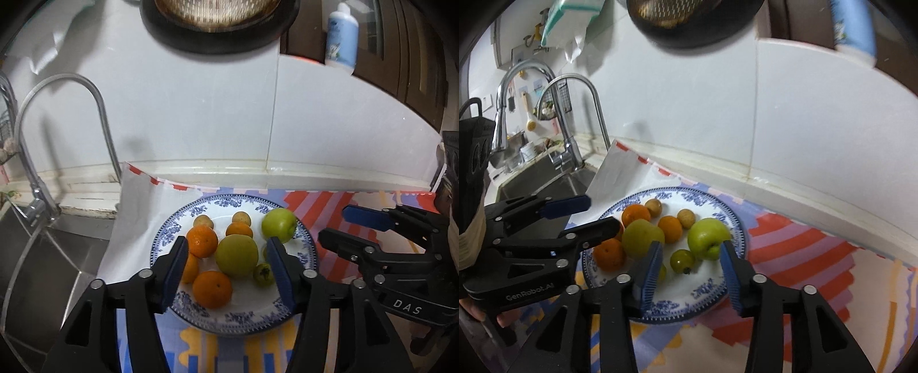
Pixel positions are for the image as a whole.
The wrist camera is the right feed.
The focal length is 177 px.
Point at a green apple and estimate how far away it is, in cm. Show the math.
Location: (707, 238)
Endpoints: (695, 257), (719, 220)
Size in the image = sqrt((719 - 695)^2 + (257 - 220)^2) = 44 px
True size: about 4.9 cm
Distance = focal length * true size / size in the image = 177 * 4.9 / 44 = 19.7 cm
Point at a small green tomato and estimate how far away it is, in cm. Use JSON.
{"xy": [682, 260], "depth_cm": 18.2}
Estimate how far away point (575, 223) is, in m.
0.285
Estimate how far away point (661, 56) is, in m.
0.218
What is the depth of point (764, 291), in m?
0.066
